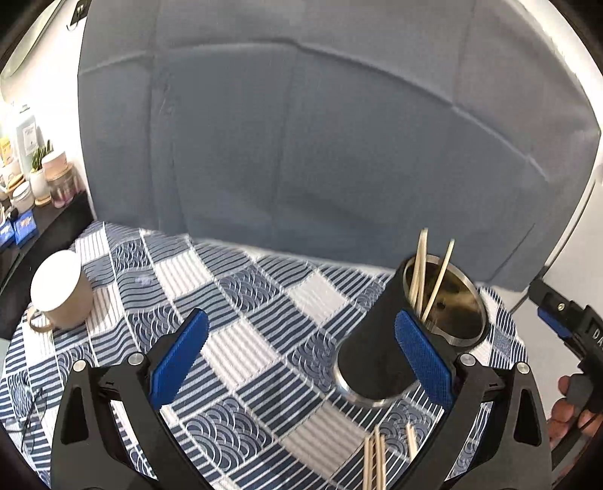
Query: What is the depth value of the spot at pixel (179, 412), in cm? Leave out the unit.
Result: 17.5
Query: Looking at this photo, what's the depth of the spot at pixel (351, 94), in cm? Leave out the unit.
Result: 22.7
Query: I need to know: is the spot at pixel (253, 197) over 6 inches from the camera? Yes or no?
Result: Yes.
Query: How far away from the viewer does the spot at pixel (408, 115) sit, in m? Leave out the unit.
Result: 0.237
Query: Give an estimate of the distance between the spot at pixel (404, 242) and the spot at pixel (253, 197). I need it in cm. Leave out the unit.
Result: 26.0
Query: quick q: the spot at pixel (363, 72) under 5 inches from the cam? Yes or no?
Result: No.
